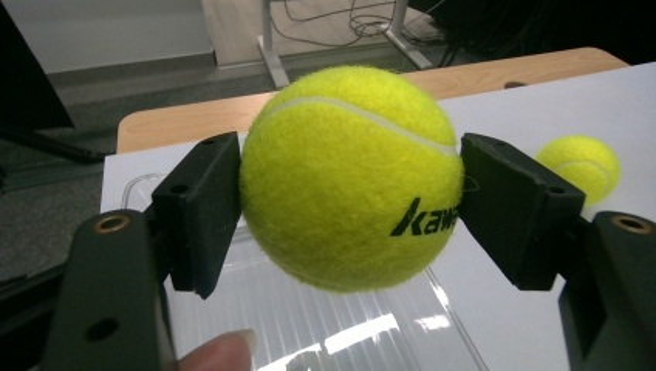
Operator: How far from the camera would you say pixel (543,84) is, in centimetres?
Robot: 47.8 centimetres
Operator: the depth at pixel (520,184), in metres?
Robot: 0.076 metres
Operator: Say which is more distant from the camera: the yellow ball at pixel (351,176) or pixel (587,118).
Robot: Pixel (587,118)
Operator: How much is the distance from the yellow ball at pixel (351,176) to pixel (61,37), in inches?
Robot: 75.8 inches
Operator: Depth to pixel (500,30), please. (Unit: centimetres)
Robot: 163.3 centimetres
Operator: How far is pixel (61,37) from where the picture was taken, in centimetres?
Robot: 145.4 centimetres
